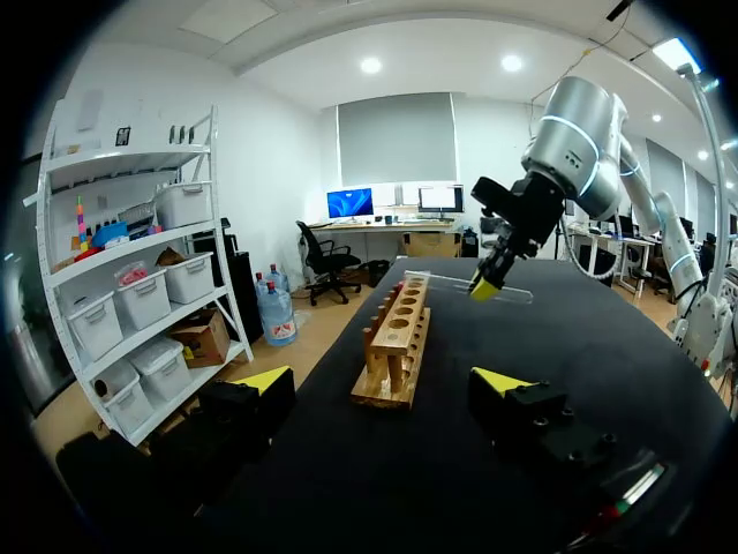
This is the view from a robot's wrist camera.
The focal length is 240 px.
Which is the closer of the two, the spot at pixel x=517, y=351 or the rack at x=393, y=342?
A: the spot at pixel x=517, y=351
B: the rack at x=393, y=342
B

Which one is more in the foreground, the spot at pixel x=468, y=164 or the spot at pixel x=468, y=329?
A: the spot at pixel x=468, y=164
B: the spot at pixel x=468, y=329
B

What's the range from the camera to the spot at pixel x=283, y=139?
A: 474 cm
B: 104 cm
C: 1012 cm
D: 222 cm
D

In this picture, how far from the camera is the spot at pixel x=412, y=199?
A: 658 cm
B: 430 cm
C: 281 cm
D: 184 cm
C

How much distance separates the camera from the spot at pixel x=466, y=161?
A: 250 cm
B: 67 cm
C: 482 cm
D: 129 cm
A

